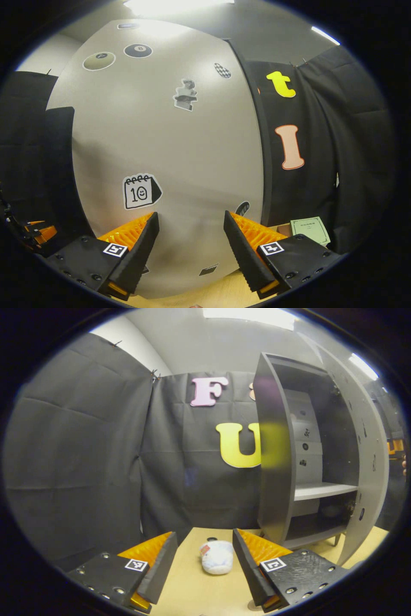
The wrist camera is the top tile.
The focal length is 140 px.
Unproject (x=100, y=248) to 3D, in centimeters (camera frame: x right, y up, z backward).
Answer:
(-6.3, -6.6, -4.8)

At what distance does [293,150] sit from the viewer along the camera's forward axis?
74.3 cm

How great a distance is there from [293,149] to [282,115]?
234 millimetres

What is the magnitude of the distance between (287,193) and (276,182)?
4.58 inches

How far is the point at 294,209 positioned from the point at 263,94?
0.841 m

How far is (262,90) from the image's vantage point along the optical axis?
2.528ft

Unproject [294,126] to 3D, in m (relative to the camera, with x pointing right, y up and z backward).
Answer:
(0.555, 0.202, -0.739)

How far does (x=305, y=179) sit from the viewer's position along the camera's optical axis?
0.713 m

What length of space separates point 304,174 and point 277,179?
0.197m

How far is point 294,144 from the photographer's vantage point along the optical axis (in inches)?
29.18

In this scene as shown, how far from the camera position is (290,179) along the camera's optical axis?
2.443ft

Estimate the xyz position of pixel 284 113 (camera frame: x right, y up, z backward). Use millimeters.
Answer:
(498, 296, -751)

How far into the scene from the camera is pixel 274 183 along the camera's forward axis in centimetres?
76.9

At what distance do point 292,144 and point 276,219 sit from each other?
1.802 feet

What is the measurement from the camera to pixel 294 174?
0.737m

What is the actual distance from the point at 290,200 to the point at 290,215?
12.7cm

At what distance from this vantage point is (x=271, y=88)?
76.0 centimetres

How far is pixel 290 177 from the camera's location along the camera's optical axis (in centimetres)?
74.5
